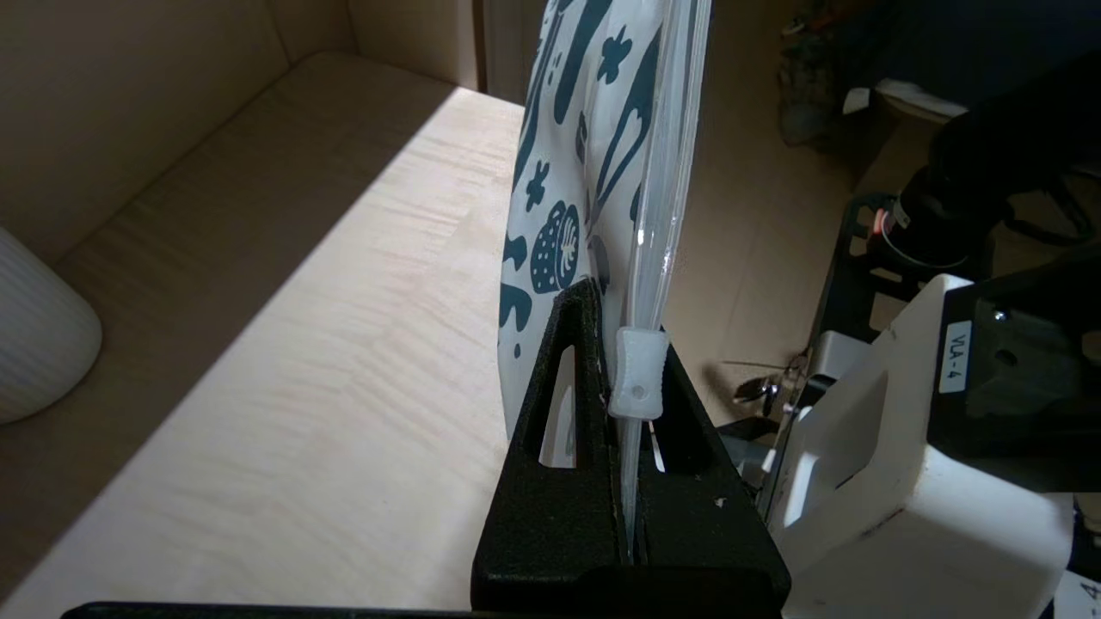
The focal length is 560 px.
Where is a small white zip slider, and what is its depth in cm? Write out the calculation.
Location: (637, 386)
Opposite edges: (634, 419), (644, 328)
Apparent span = √((644 − 634)² + (419 − 328)²) = 92 px
True span ≈ 1.5 cm
Depth = focal length × true span / apparent span = 560 × 1.5 / 92 = 9.1 cm
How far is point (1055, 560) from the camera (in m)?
0.220
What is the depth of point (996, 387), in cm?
23.1
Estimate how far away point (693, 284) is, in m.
1.306
